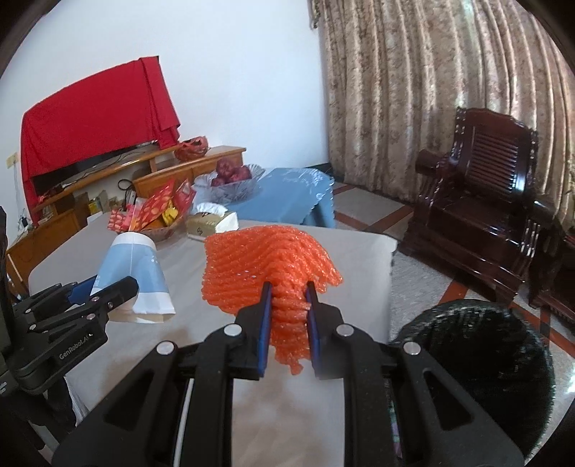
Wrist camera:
camera-to-point (238, 122) distance	69.5 in
depth of the patterned curtain at (431, 72)	43.7 in
farther object (point (139, 250) | point (447, 323))	Point (447, 323)
camera-to-point (401, 135) distance	63.6 in
viewer distance to point (290, 333)	4.1 in
range to point (236, 257)	6.0 in
point (275, 138) depth (from camera)	81.1 in
measured distance point (238, 122) to the patterned curtain at (431, 72)	68.9 in
